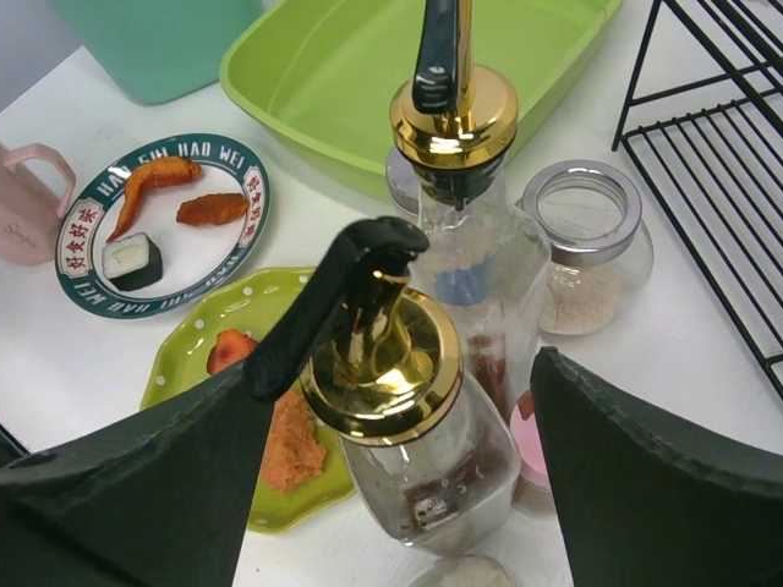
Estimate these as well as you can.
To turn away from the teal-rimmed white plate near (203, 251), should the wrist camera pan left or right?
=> Right.
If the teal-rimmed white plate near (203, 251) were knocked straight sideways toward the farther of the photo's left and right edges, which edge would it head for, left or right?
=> Right.
